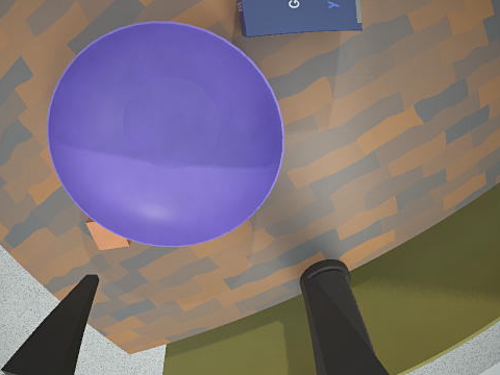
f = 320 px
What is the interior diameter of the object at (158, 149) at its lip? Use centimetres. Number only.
24.8
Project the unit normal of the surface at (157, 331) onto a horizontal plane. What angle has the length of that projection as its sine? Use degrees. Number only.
0
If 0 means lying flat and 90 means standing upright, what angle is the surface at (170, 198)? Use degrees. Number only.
36
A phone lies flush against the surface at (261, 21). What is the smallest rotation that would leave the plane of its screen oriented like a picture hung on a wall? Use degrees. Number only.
90
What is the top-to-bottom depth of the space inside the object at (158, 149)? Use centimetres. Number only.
8.0
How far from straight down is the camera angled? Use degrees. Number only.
30
